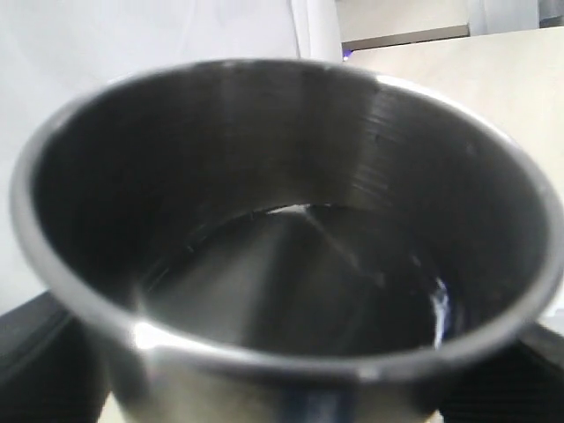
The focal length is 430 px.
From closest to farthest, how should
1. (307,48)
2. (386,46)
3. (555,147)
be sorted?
(555,147) < (307,48) < (386,46)

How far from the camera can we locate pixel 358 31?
113.5 centimetres

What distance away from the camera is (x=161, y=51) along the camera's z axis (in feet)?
1.669

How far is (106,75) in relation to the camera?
0.446m

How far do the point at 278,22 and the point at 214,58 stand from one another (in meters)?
0.191

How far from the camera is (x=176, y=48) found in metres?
0.528

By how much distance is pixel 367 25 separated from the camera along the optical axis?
45.59 inches

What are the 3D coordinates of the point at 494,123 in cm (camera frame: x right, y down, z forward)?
(27.2, -8.6, 55.5)

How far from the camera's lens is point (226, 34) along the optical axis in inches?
23.98

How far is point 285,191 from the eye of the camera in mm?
143

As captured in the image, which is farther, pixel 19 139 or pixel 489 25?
pixel 489 25

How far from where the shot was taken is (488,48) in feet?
2.510

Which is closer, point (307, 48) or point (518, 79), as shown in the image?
point (518, 79)

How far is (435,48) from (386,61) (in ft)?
0.304

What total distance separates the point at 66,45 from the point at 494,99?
53.5 cm

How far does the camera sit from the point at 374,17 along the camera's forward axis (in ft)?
3.952

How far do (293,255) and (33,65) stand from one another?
355 millimetres

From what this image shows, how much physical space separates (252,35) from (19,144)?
0.392 metres

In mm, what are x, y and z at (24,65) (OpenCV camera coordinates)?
(-221, -109, 378)

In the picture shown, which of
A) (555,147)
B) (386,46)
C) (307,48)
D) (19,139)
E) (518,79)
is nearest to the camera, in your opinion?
(19,139)

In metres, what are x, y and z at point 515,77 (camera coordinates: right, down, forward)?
(0.346, -0.167, 0.643)

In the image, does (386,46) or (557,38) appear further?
(386,46)

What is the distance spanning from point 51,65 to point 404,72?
58.9cm
